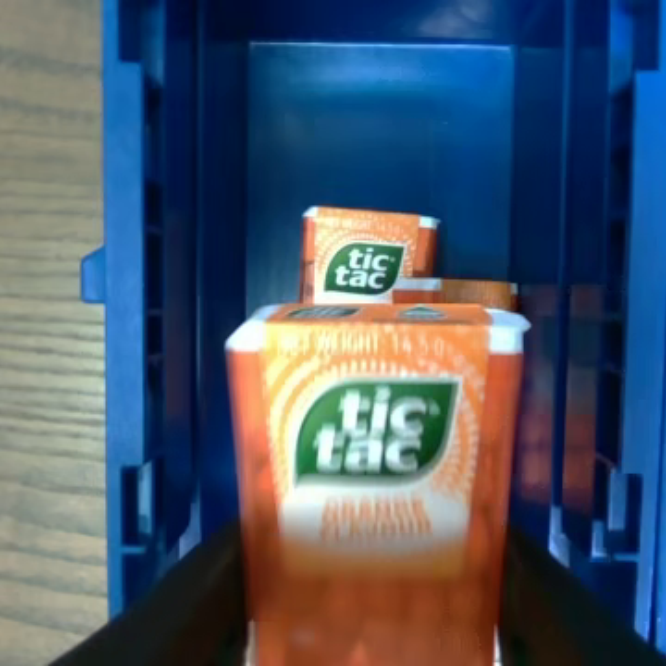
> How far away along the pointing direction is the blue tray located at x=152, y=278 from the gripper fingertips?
3.0 cm.
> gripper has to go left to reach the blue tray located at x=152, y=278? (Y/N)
Y
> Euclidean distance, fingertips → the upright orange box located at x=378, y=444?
The upright orange box located at x=378, y=444 is 2.8 cm away.
